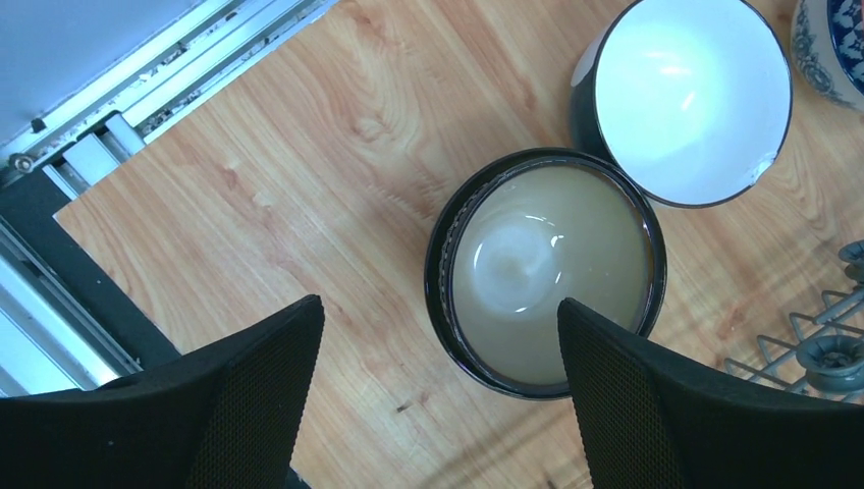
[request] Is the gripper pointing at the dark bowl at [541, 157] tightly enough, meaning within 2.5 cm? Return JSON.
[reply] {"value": false}
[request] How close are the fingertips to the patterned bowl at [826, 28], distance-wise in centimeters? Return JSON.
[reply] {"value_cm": 27.3}
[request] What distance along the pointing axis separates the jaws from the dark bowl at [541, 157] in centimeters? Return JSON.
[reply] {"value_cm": 8.2}
